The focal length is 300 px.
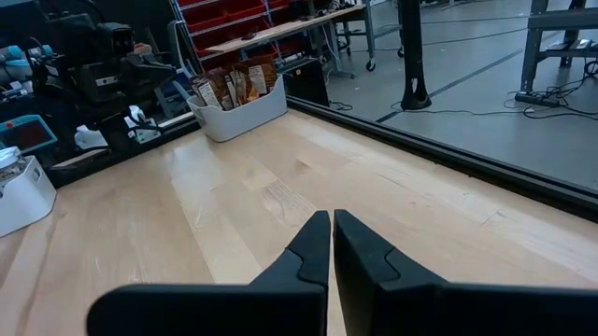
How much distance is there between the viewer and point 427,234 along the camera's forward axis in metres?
0.291

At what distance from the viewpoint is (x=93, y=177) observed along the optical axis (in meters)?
0.635

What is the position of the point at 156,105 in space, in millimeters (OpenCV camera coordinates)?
(-1374, -613, 2863)

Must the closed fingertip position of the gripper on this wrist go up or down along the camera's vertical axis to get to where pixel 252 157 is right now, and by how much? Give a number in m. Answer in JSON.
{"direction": "up", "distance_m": 0.040}

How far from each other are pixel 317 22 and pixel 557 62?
2.284 meters

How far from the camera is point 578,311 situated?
0.035 metres

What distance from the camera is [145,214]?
0.452 metres

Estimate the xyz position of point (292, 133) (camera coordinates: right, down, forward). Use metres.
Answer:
(-0.015, -0.069, 0.578)

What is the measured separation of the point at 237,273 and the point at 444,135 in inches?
81.84

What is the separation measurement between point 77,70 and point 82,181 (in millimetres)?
231

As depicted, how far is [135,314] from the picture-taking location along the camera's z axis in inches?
1.42

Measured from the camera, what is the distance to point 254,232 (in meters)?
0.356

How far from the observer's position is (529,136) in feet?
5.954

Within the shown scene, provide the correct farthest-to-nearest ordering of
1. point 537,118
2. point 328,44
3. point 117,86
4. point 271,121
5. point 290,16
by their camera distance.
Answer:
point 328,44
point 290,16
point 537,118
point 271,121
point 117,86

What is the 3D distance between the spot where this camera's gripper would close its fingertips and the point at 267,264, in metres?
0.220

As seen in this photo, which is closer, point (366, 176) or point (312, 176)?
point (366, 176)

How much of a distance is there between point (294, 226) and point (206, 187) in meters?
0.197

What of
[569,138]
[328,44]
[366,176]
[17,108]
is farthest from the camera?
[328,44]

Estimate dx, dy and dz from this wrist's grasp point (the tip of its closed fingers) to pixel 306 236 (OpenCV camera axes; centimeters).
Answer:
(-0.9, 0.0, -2.8)

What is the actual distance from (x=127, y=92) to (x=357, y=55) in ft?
14.260

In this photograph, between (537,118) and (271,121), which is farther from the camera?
(537,118)

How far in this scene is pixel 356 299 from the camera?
0.074 meters

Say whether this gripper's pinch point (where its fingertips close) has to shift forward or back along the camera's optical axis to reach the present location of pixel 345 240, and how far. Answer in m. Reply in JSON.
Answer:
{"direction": "back", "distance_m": 0.028}

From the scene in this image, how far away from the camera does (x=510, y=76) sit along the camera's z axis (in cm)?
263.4

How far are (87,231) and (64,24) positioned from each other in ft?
1.122

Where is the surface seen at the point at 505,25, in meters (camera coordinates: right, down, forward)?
(2.703, -1.904, 3.960)

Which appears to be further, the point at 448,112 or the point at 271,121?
the point at 448,112
